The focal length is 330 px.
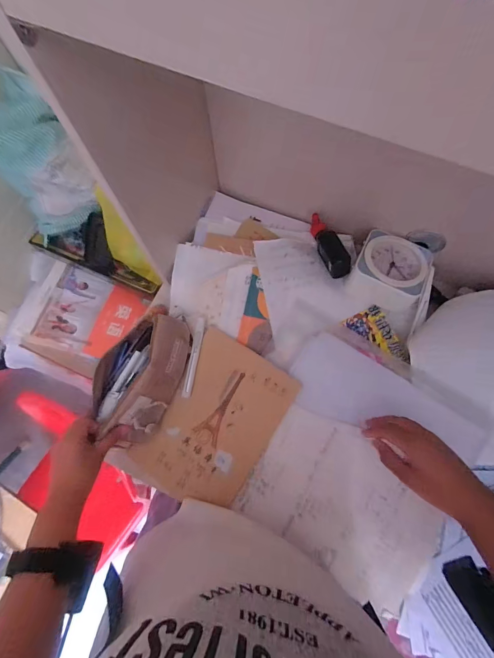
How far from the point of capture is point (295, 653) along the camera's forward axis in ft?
0.669

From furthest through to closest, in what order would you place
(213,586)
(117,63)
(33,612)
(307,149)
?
(307,149), (117,63), (33,612), (213,586)

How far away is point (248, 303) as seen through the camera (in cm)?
55.2

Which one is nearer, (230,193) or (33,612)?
(33,612)

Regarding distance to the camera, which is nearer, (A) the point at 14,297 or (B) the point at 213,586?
(B) the point at 213,586

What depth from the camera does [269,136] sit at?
1.909ft

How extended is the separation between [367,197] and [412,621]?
664 millimetres

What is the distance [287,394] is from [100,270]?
0.464 m

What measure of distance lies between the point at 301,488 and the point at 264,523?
76mm

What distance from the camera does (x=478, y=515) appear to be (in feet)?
1.026

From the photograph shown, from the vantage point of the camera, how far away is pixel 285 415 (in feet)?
1.610

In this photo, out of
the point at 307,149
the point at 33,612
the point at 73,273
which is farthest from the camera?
the point at 73,273

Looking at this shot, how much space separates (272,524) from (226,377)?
22.2 cm

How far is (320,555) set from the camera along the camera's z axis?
443 mm

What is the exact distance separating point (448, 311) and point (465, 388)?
12.4 cm

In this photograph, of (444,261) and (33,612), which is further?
(444,261)

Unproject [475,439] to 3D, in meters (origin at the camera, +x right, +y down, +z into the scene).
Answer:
(0.318, 0.154, 0.456)

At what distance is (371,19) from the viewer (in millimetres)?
521

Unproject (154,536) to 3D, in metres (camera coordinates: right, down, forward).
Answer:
(-0.130, 0.290, 0.457)

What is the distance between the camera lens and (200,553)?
344mm

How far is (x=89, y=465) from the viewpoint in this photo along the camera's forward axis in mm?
422

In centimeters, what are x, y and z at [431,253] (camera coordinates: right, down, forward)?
(30.3, -12.4, 53.8)

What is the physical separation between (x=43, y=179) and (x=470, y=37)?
2.382 ft
